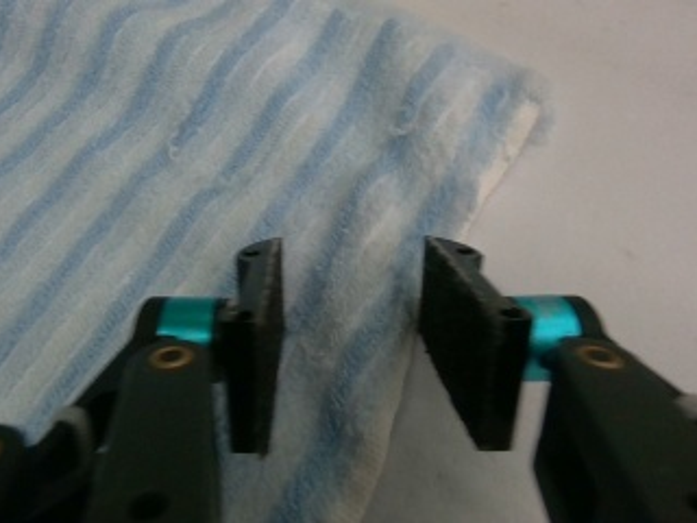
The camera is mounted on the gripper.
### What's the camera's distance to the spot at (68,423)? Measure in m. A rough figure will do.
roughly 0.06 m

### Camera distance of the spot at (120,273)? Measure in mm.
roughly 111 mm

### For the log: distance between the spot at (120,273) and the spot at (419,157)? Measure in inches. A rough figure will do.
roughly 3 in

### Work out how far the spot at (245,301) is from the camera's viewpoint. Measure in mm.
roughly 75 mm

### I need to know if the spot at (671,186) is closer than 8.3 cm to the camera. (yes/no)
no

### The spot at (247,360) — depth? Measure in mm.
roughly 71 mm

